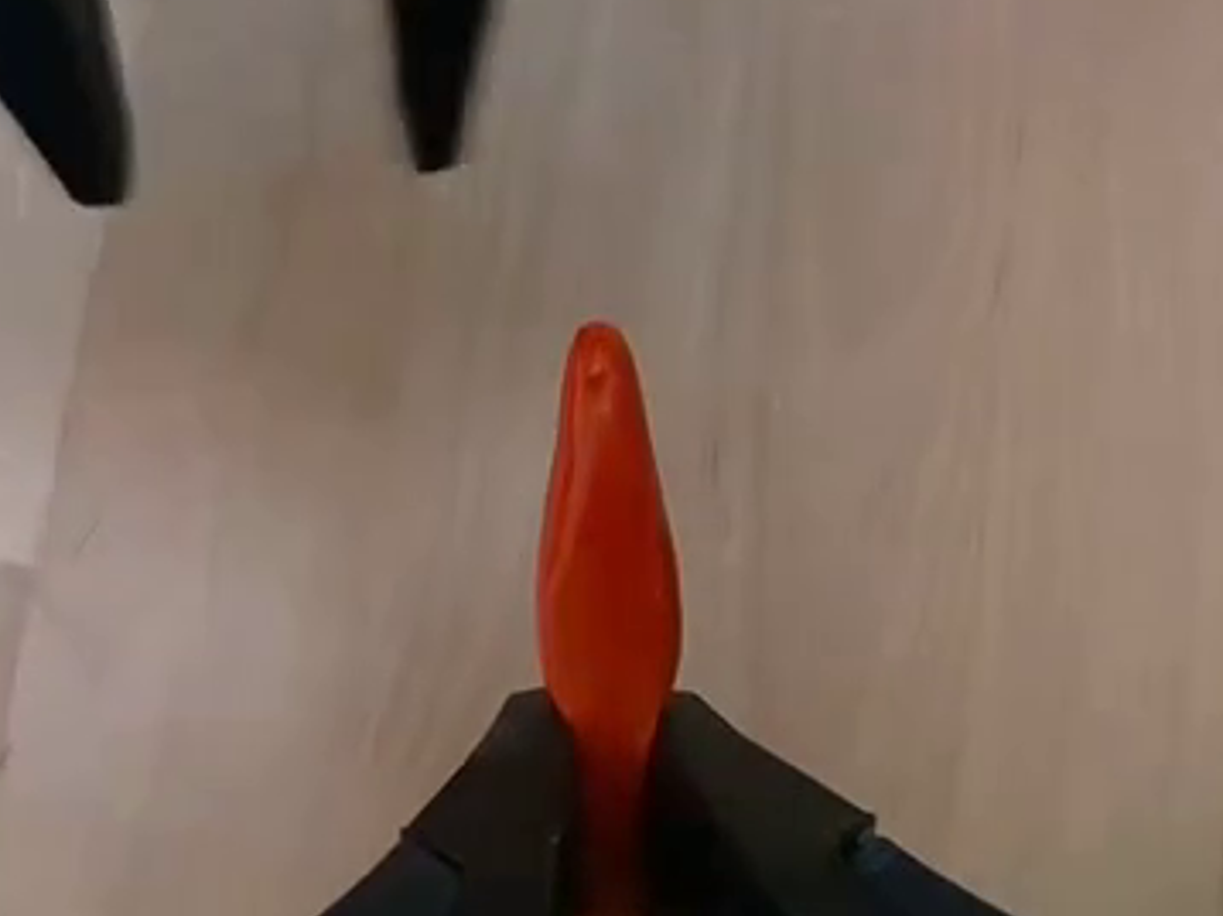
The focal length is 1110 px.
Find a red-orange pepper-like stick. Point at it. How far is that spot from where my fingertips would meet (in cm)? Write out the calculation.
Where the fingertips would meet: pixel (603, 765), depth ≈ 11.0 cm
Red-orange pepper-like stick: pixel (609, 579), depth ≈ 9.5 cm
Forward = object depth - fingertip depth = 9.5 - 11.0 = -1.5 cm
Right of the fingertips ≈ -0.1 cm
Down from the fingertips ≈ -1.8 cm
Distance = √(forward² + right² + down²) = √((-1.5)² + (-0.1)² + (-1.8)²) = 2.3 cm
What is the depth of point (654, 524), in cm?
9.6
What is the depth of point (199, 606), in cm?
16.0
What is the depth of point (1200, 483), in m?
0.180
